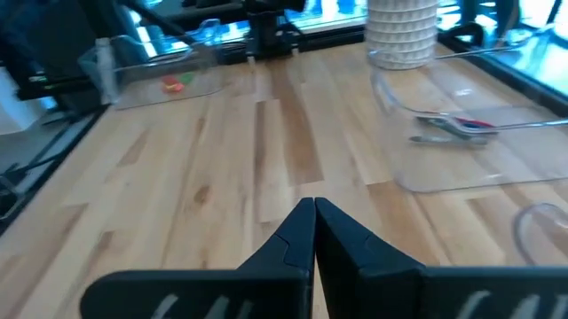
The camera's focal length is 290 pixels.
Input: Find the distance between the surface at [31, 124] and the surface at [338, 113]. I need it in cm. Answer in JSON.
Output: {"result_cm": 316.9}
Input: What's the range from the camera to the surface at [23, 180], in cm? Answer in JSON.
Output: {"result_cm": 40.4}
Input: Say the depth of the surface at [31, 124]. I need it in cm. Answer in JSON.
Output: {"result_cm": 253.9}
